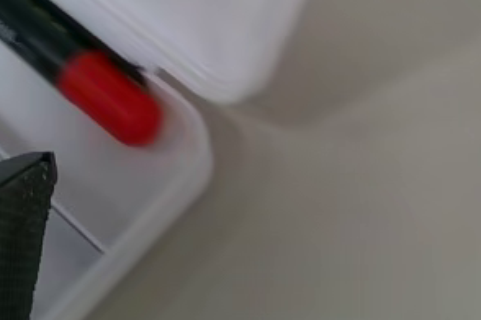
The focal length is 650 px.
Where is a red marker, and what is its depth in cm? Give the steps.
Position in the image: (48, 41)
Edge pixels: (9, 48), (43, 10)
Size in the image = √((43 - 9)² + (48 - 10)²) = 51 px
Actual size ≈ 1.7 cm
Depth = focal length × actual size / size in the image = 650 × 1.7 / 51 = 21.7 cm
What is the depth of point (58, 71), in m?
0.200
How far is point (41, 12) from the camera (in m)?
0.208
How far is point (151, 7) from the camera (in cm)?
20.1
